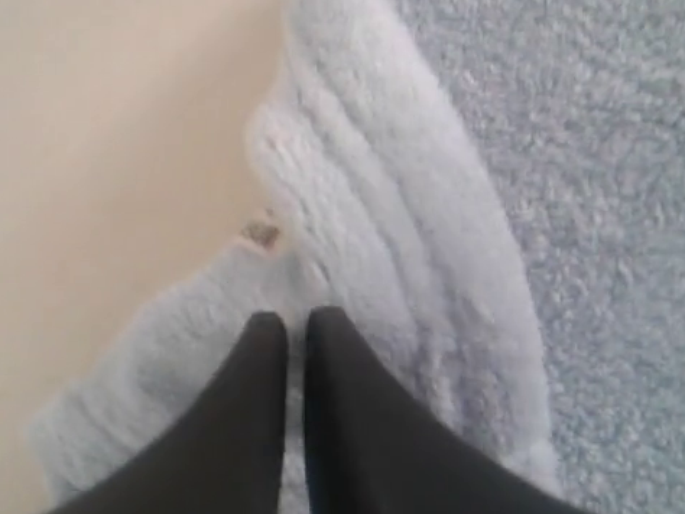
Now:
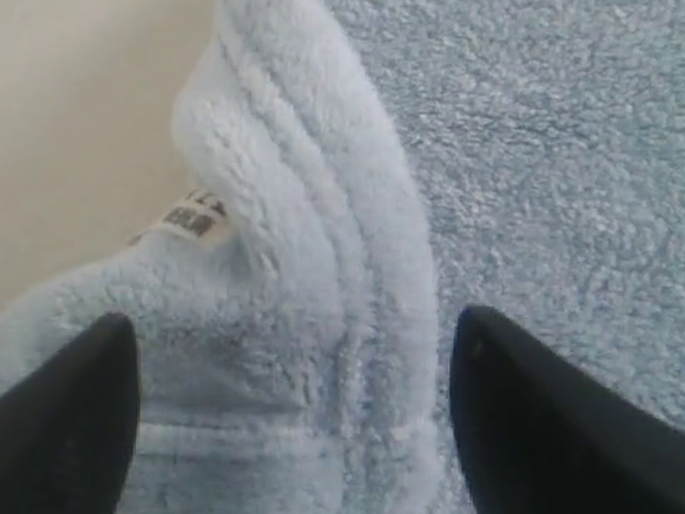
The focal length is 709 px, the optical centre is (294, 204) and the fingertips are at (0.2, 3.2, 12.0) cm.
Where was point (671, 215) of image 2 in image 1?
out of view
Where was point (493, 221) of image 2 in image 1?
[620, 232]
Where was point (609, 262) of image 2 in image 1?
out of view
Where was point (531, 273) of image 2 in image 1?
[667, 292]
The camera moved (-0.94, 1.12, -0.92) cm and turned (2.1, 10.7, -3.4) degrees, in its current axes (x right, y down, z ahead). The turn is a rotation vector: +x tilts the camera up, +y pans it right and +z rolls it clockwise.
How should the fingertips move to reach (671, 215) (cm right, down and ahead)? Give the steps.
Match in image 1: out of view, so can't triangulate
Estimated depth ~ 16.8 cm
Right of the camera = (x - centre x) * depth / focal length = (671 - 294) * 16.8 / 709 = 8.9 cm
Down from the camera = (y - centre y) * depth / focal length = (215 - 204) * 16.8 / 709 = 0.3 cm
From the fingertips = (right, down, depth) - fingertips = (8.9, 0.3, 16.8) - (0.2, 3.2, 12.0) = (8.7, -2.9, 4.8) cm
Is that point where the fingertips would close? no
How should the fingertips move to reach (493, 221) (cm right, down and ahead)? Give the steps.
Match in image 1: (620, 232)
Lens distortion: small
Without the rotation = (620, 232) rotated by (-2.1, -10.7, 3.4) degrees = (469, 270)
Disparity in y = 270 - 221 = 49 px
Pixels from centre = 270 - 204 = 66 px
Depth = (focal length * move down - pixels from centre * move ahead) / disparity = (709 * 1.12 - 66 * (-0.92)) / 49 = (794.08 - (-60.72)) / 49 = 854.8 / 49 = 17.4 cm
Right of the camera = (x - centre x) * depth / focal length = (493 - 294) * 17.4 / 709 = 4.9 cm
Down from the camera = (y - centre y) * depth / focal length = (221 - 204) * 17.4 / 709 = 0.4 cm
From the fingertips = (right, down, depth) - fingertips = (4.9, 0.4, 17.4) - (0.2, 3.2, 12.0) = (4.7, -2.8, 5.4) cm
Is that point where the fingertips would close? no
